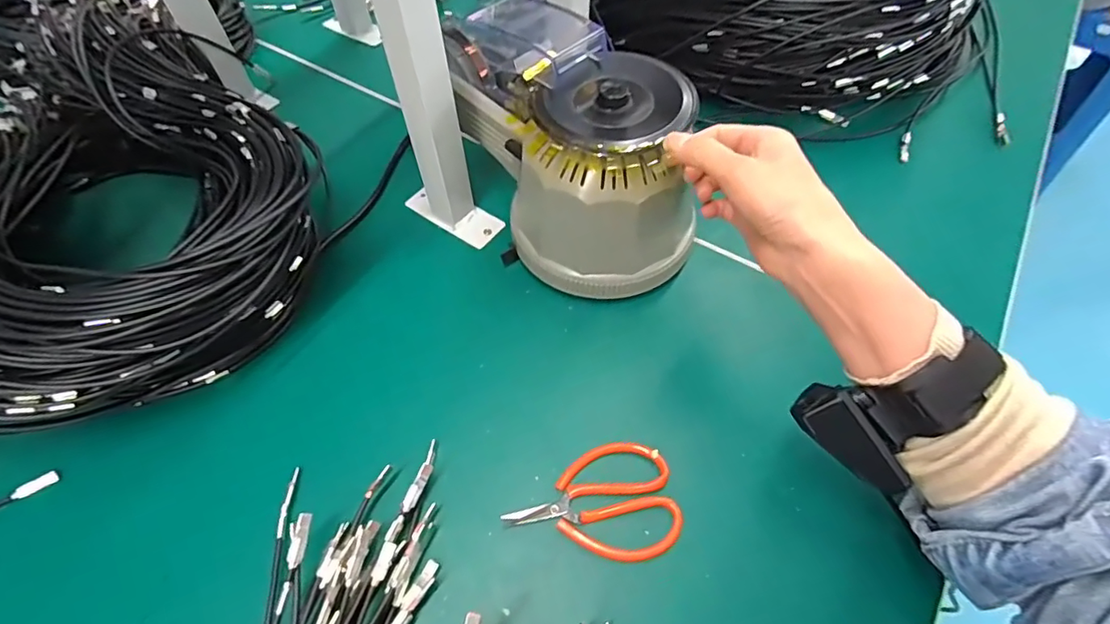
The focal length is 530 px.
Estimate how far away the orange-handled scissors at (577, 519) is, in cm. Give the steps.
Edge pixels: (500, 516), (683, 516)
Actual span across the line of sight: about 12.4 cm
Span in pixels = 683 - 500 = 183 px
Distance = focal length * actual span / span in pixels = 530 * 12.4 / 183 = 35.9 cm
